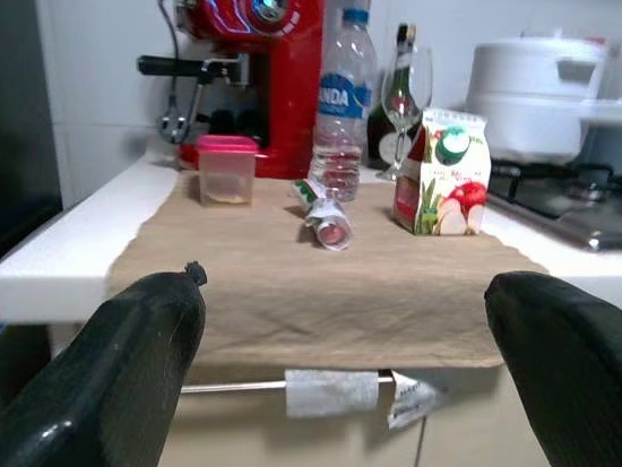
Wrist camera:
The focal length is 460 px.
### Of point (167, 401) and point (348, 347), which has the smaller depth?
point (167, 401)

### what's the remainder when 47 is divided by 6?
The remainder is 5, since 6 times 7 is 42.

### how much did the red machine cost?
can't tell from a photo

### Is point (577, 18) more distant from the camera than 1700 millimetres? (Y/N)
N

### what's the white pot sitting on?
The white pot is on the stove at the right.

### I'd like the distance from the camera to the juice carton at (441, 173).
415 millimetres

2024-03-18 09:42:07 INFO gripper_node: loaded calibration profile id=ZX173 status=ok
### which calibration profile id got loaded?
ZX173

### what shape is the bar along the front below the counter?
long, thin and straight

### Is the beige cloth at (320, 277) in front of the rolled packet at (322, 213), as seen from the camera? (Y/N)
Y

